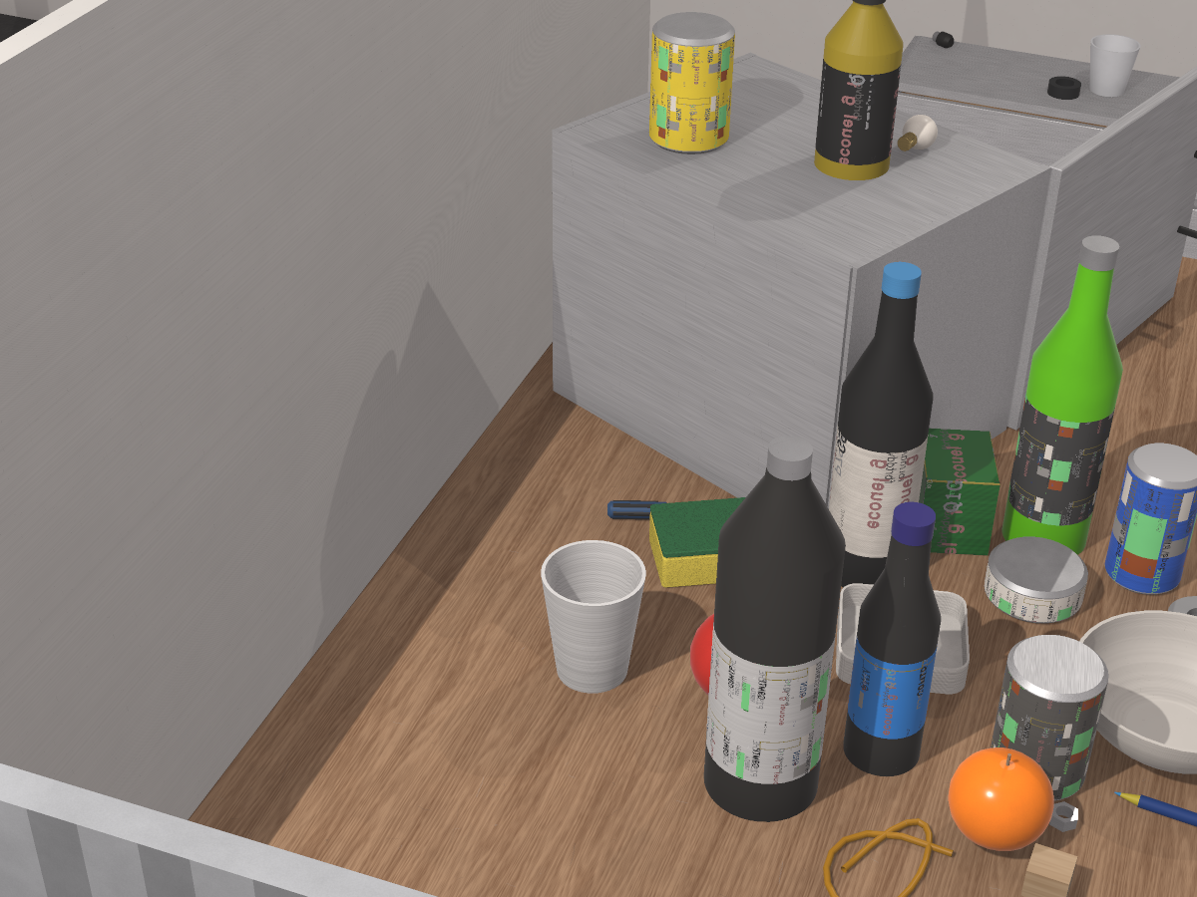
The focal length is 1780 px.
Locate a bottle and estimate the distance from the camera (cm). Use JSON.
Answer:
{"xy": [773, 642], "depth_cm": 123.7}

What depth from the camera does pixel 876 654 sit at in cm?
131.6

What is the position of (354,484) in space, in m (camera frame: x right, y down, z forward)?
(-0.223, 0.033, 1.626)

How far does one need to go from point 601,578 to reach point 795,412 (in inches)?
9.61

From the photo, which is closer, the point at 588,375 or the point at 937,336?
the point at 937,336

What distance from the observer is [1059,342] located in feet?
4.927

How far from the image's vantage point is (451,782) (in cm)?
136.7

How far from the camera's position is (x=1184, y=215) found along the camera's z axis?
192.0 cm

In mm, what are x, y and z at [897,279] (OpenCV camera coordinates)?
(236, -134, 1410)

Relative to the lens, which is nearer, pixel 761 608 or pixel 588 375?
pixel 761 608

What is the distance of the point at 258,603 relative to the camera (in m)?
1.492

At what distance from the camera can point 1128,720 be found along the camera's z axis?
1.428 metres

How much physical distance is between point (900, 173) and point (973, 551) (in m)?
0.346

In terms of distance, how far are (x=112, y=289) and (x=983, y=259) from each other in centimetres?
78.6

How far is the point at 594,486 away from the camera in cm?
168.8

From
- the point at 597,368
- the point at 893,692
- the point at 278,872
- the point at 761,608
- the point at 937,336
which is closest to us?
the point at 278,872

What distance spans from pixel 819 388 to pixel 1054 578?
0.259m

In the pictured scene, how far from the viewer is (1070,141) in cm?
288.0
